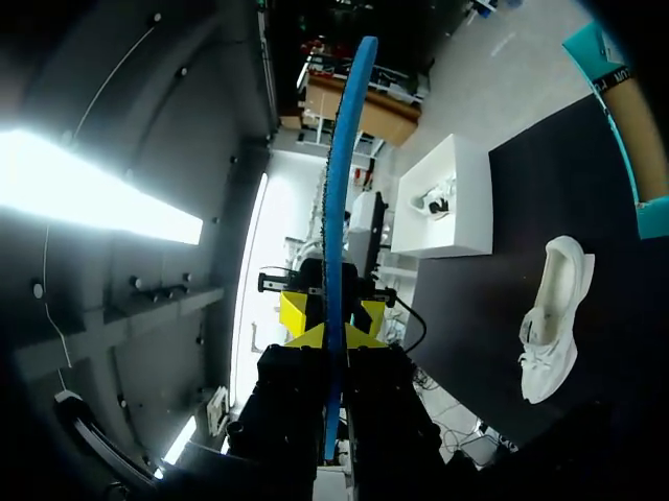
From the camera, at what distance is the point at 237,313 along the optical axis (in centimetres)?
448.2

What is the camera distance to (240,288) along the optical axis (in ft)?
14.909

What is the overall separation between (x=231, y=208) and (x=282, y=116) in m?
2.352

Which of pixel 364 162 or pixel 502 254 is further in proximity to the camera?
pixel 364 162

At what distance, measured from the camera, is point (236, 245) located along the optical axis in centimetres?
460.8

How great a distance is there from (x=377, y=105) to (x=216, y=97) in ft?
9.056

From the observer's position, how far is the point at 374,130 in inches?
131.93

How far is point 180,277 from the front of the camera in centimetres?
321.1

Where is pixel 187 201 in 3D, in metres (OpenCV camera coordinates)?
(-2.549, -0.760, 3.123)

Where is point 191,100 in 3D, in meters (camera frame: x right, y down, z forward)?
(-2.141, -2.158, 2.213)

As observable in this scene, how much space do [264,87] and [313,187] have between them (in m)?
2.495

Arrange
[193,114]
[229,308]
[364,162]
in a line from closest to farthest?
[193,114]
[229,308]
[364,162]

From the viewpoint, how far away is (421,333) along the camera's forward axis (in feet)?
2.323

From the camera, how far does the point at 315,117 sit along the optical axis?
390.6cm

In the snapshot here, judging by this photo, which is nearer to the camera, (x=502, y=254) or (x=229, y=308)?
(x=502, y=254)

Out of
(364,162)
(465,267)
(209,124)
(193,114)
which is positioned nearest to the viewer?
(465,267)

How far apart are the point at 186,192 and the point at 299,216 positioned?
8.131 ft

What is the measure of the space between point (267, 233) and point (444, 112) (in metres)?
4.125

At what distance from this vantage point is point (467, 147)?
47.3 cm

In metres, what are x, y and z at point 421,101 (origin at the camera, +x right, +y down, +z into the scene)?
(1.293, -2.195, 2.655)

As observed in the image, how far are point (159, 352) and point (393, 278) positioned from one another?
4087 millimetres

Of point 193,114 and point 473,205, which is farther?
point 193,114

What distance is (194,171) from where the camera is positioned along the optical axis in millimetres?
3098
